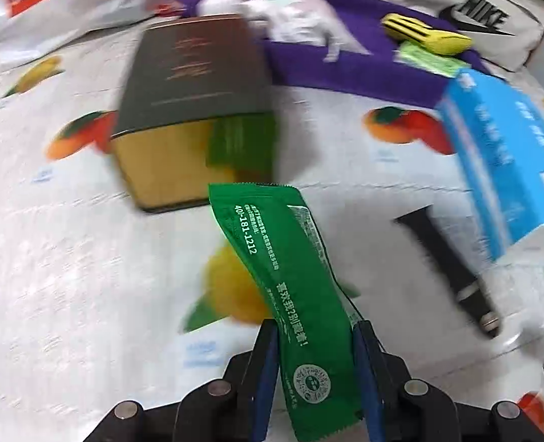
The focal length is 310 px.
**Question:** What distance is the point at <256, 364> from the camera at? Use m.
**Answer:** That's 0.087 m.

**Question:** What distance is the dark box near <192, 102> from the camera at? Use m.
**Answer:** That's 0.126 m.

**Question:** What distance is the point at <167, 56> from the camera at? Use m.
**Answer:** That's 0.147 m.

